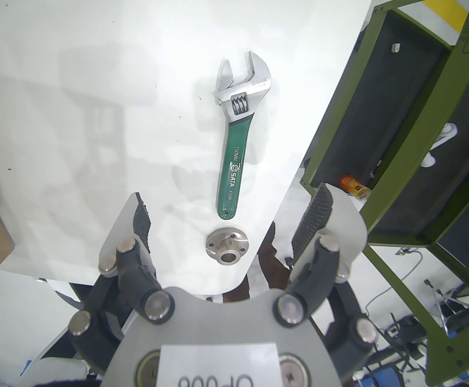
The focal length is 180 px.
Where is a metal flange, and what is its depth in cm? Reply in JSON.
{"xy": [225, 246], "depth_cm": 20.6}
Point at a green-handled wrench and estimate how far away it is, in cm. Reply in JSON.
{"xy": [237, 146], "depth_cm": 15.3}
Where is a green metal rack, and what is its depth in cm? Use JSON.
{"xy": [403, 128], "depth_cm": 68.4}
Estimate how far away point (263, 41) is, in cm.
12.2
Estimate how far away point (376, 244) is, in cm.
50.6
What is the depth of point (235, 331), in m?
0.05
